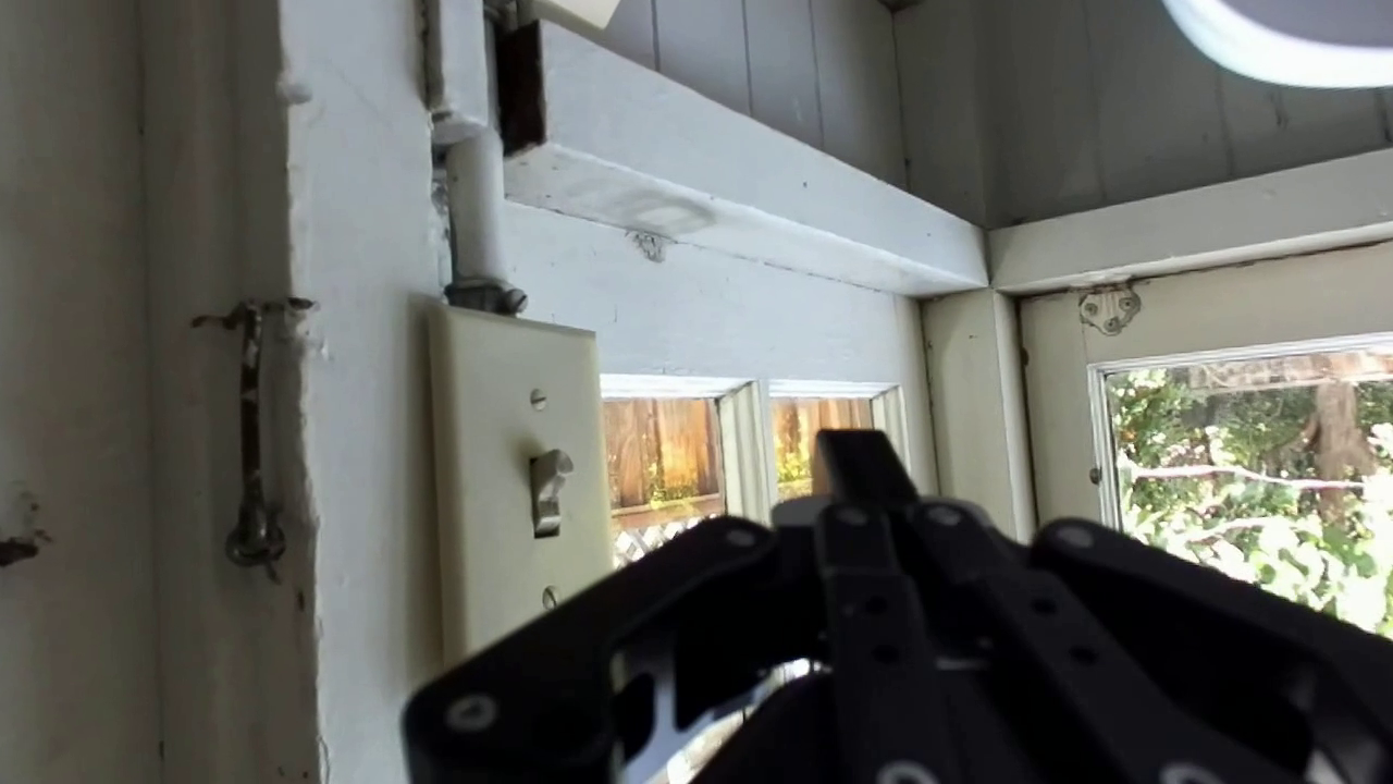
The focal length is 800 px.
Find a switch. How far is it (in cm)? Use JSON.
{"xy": [496, 381], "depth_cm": 23.5}
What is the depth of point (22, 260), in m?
0.206
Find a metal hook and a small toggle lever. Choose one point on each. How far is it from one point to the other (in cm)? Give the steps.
Metal hook: pixel (250, 436), depth ≈ 20.0 cm
Small toggle lever: pixel (550, 489), depth ≈ 23.9 cm
Difference in the image plane ≈ 7.0 cm
Depth difference = 23.9 - 20.0 = 3.9 cm
Distance = √(difference in the image plane² + depth difference²) = √(7.0² + 3.9²) = 8.0 cm
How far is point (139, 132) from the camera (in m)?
0.230
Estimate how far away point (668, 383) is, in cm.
38.5
